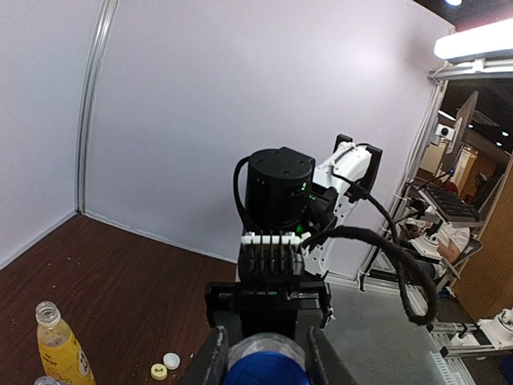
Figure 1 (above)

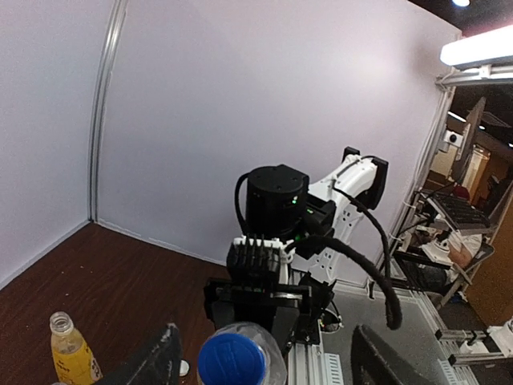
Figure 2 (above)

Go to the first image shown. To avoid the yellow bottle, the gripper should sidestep right.
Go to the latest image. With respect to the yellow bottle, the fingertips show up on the right side of the frame.
